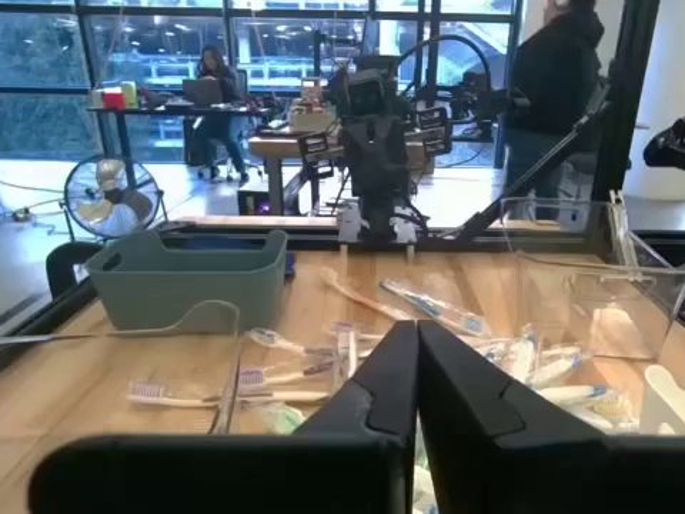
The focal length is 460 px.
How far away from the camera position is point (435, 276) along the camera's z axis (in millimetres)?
660

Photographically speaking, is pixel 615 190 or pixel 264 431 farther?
pixel 615 190

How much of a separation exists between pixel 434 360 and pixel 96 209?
11.678 ft

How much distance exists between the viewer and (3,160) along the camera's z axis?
472.9cm

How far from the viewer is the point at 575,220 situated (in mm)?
736

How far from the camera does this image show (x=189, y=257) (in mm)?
621

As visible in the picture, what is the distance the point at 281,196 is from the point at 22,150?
3.88 metres

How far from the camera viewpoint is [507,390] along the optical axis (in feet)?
0.22

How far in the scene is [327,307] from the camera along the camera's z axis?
0.58 m

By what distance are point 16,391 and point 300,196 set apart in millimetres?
2296

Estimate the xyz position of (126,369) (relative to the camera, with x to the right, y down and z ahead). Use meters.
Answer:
(-0.209, 0.109, 0.463)

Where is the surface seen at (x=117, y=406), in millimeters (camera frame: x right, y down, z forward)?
(-193, 129, 411)

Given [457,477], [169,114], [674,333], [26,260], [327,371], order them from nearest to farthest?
1. [457,477]
2. [327,371]
3. [674,333]
4. [26,260]
5. [169,114]

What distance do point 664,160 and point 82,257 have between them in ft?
2.89

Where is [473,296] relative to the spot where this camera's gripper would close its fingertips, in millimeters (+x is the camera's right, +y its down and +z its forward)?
(152, 31, 486)

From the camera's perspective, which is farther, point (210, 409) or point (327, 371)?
point (327, 371)

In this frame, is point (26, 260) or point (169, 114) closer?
point (26, 260)

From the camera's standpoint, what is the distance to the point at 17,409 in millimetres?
411

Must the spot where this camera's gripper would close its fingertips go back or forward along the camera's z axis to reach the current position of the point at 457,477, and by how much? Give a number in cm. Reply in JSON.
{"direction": "back", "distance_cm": 3.7}

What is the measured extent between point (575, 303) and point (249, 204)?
233.9cm

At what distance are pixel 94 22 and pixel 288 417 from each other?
4855 mm

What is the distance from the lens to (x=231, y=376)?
44.8 cm

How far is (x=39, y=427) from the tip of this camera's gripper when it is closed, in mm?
403

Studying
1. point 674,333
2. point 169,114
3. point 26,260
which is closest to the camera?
point 674,333

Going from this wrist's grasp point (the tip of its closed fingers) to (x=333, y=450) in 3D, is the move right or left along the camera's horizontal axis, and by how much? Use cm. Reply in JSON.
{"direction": "left", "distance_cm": 2.0}

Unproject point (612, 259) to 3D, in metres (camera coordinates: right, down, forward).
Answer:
(0.418, 0.003, 0.681)

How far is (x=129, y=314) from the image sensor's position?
0.51m
